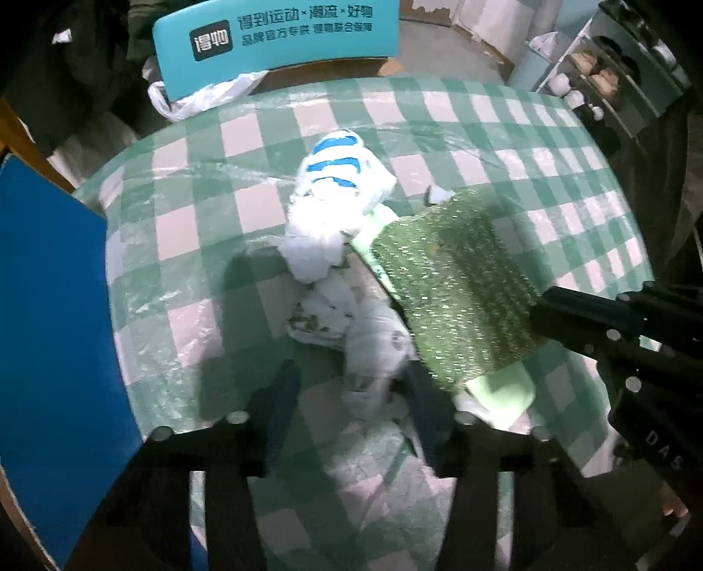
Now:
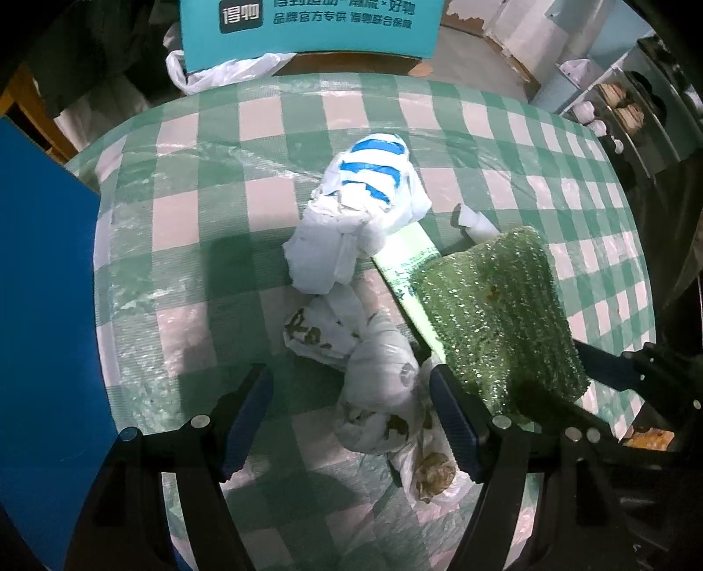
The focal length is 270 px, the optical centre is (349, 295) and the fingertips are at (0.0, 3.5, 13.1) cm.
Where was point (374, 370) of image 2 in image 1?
[369, 342]
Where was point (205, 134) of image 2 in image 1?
[194, 156]
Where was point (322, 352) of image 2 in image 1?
[322, 335]
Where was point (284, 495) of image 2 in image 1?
[297, 475]
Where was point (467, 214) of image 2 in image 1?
[437, 193]
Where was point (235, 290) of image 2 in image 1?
[235, 285]
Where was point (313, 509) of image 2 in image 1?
[324, 487]
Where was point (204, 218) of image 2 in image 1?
[202, 227]
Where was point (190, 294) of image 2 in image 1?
[196, 293]
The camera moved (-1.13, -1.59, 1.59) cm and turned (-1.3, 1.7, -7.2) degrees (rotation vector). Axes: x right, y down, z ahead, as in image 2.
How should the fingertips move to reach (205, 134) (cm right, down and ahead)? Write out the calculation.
Same point in image 1: (194, 156)
Lens distortion: too large to triangulate
Estimated depth: about 13.7 cm
Right of the camera: about -9.6 cm
Down from the camera: about -10.8 cm
Offset = (right, down, depth) - fingertips = (-9.6, -10.8, 13.7) - (0.0, 3.5, 13.1) = (-9.6, -14.3, 0.6) cm
Between the fingers? no
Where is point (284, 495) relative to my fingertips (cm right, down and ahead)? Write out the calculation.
Same point in image 1: (297, 475)
Lens distortion: too large to triangulate
Estimated depth: about 11.9 cm
Right of the camera: about -3.7 cm
Down from the camera: about 11.3 cm
Offset = (right, down, depth) - fingertips = (-3.7, 11.3, 11.9) - (0.0, 3.5, 13.1) = (-3.7, 7.8, -1.2) cm
Between the fingers? no
